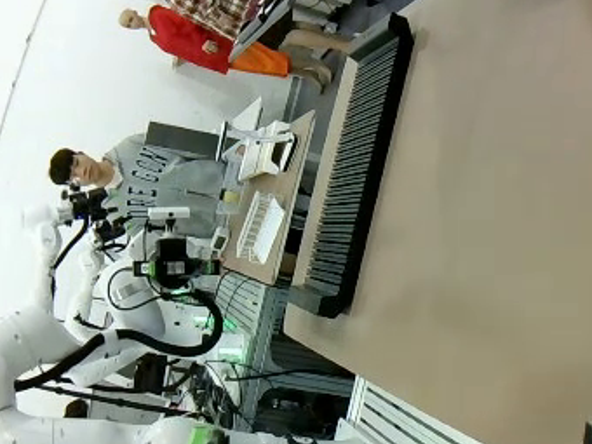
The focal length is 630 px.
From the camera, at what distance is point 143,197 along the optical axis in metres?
3.182

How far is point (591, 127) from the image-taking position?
0.491 metres

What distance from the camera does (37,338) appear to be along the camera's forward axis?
1058mm

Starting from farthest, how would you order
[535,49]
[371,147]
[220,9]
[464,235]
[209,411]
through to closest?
[220,9], [209,411], [371,147], [464,235], [535,49]

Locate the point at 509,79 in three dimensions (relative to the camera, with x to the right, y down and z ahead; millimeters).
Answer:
(228, -158, 641)

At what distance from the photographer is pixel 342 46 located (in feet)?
14.863

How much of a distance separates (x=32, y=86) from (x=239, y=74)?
187.2 centimetres

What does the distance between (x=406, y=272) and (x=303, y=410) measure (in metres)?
1.924

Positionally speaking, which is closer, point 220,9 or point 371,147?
point 371,147

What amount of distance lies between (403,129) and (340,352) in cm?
34.0

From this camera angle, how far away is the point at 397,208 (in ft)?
2.757

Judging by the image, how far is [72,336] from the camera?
1142 mm

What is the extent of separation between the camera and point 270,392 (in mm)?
2234

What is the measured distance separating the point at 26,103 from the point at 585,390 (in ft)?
17.664

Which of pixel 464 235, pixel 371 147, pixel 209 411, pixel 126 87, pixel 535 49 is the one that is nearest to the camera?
pixel 535 49

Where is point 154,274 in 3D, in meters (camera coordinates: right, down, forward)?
(-0.255, 0.090, 1.097)

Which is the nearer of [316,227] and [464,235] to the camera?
[464,235]

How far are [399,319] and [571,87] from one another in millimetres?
354

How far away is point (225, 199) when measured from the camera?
302.8 centimetres

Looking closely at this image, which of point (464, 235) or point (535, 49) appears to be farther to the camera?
point (464, 235)

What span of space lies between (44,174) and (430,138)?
194.79 inches

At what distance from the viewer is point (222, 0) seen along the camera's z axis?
399.2 cm

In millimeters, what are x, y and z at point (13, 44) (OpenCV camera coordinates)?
(-2484, -1540, 4926)
